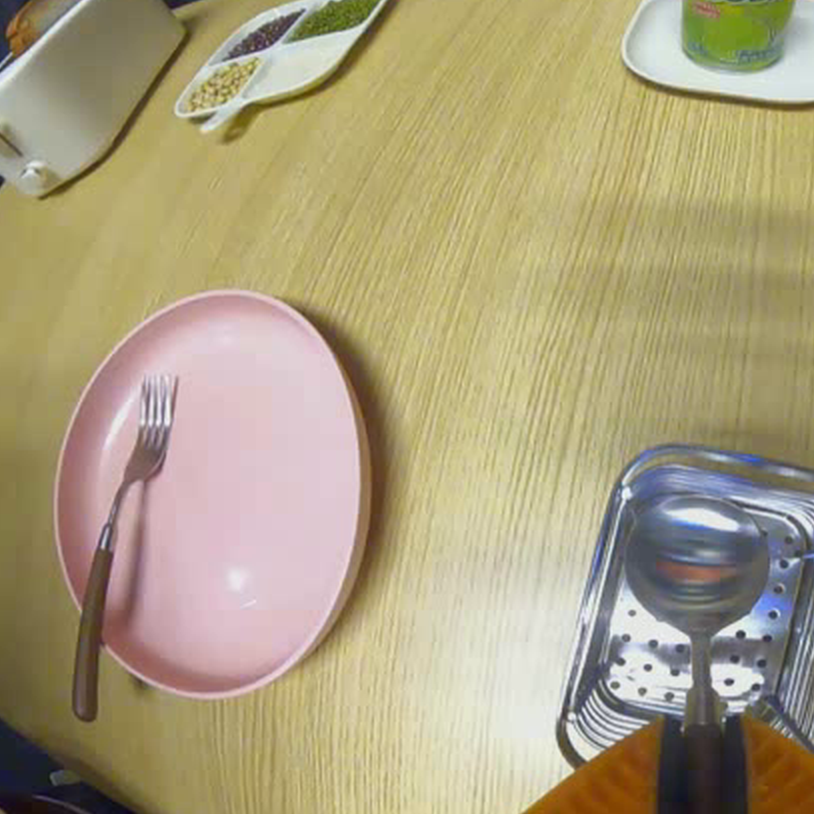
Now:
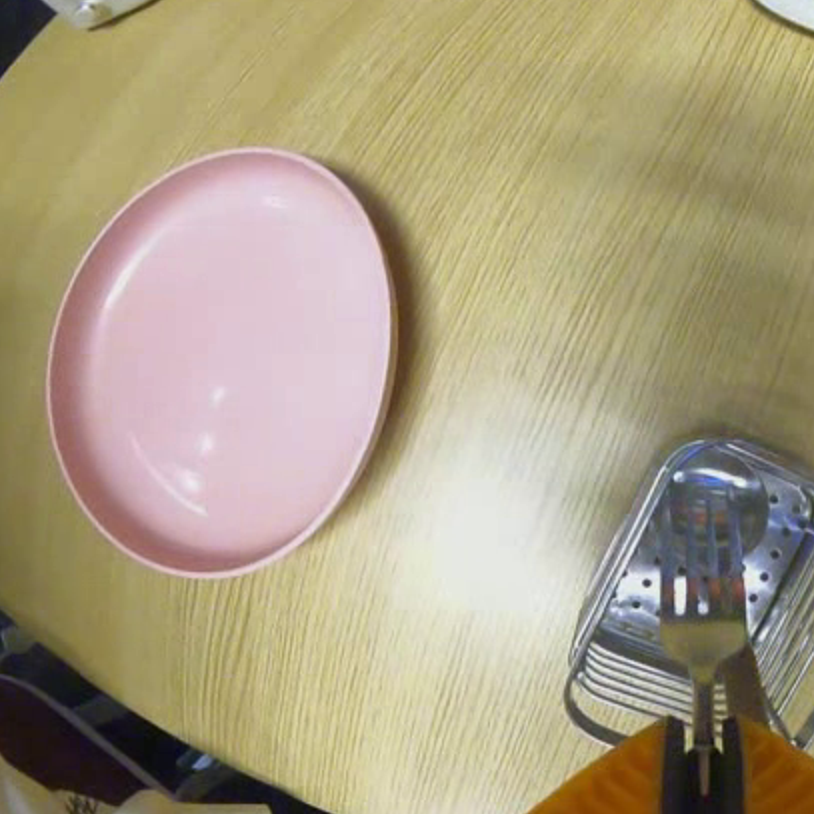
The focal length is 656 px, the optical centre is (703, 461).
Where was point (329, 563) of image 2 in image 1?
[341, 674]
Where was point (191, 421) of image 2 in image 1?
[193, 551]
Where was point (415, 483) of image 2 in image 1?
[410, 586]
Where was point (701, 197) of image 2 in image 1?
[626, 264]
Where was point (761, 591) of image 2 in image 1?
[774, 630]
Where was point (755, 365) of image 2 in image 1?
[716, 408]
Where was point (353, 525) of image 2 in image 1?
[358, 635]
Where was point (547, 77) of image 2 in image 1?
[463, 186]
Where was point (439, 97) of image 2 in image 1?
[370, 221]
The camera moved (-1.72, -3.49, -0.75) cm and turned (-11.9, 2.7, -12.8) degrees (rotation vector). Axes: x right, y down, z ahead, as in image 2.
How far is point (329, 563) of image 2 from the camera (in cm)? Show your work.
Same point in image 1: (341, 674)
Lens distortion: too large to triangulate
Depth by eye ≈ 25.6 cm
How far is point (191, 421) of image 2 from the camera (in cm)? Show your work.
Same point in image 1: (193, 551)
Lens distortion: too large to triangulate
Depth by eye ≈ 24.0 cm
